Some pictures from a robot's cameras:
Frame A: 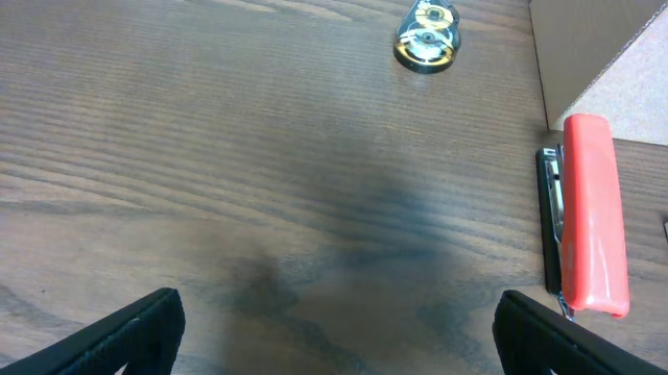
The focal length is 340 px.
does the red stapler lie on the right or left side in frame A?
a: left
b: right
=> b: right
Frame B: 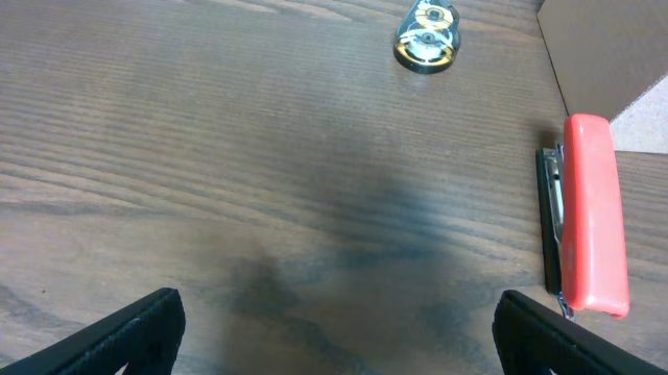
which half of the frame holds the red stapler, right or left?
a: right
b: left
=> a: right
